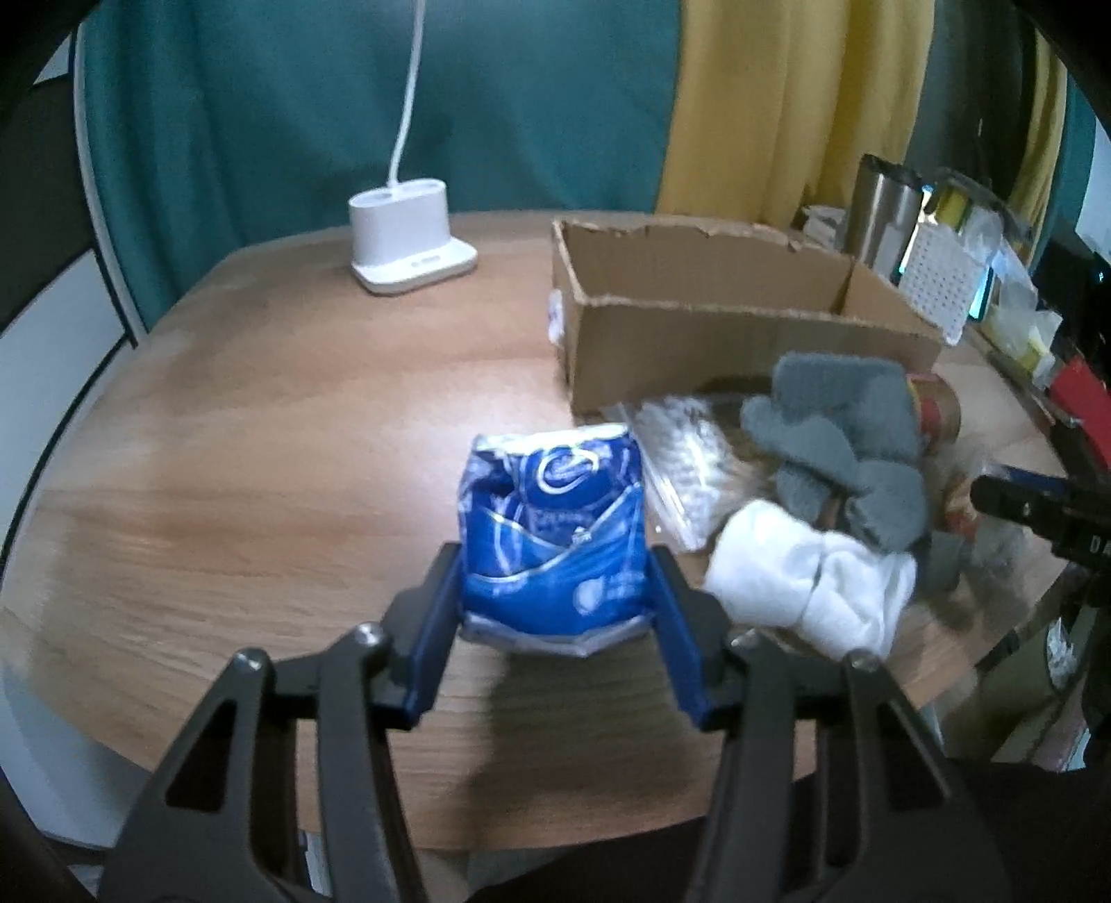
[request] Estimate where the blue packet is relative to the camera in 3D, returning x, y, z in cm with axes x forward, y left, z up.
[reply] (11.3, 0.1, -2.3)
